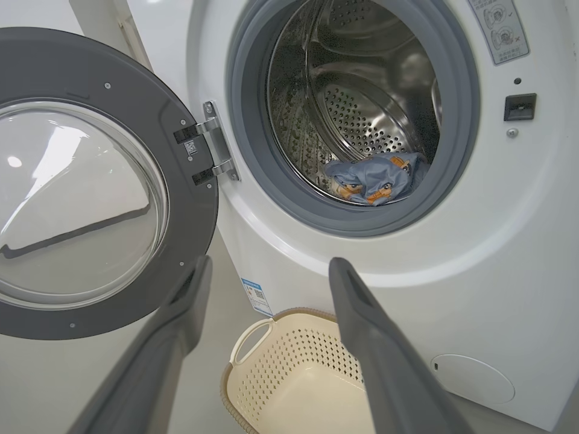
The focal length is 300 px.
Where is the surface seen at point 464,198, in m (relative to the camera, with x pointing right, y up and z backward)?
(0.182, 0.019, -0.324)

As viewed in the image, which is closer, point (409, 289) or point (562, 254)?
point (562, 254)

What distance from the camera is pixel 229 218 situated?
22.59 inches

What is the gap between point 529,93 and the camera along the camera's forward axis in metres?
0.25

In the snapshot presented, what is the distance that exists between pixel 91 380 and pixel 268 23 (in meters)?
0.81

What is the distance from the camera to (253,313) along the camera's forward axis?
73.9cm

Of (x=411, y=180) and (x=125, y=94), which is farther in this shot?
(x=411, y=180)

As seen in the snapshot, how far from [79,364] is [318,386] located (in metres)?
0.59

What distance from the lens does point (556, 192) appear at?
26.0 cm

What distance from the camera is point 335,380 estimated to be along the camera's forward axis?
548mm

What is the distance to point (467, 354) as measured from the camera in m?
0.40

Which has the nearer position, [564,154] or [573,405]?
[564,154]

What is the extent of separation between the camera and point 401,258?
0.41 m

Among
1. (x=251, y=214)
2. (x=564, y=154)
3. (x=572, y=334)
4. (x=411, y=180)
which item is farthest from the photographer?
(x=251, y=214)

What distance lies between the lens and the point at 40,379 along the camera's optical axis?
2.187ft

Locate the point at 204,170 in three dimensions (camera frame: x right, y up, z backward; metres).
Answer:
(-0.140, 0.076, -0.480)

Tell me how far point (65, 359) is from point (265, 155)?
74.5 centimetres

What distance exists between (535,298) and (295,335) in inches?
14.23

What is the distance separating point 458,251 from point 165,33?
477 mm

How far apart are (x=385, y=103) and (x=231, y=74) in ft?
1.16

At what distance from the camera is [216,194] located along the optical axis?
1.643 ft

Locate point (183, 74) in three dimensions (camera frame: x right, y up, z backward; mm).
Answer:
(-157, 213, -427)

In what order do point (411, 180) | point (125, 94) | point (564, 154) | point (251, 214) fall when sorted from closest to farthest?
point (564, 154)
point (125, 94)
point (411, 180)
point (251, 214)
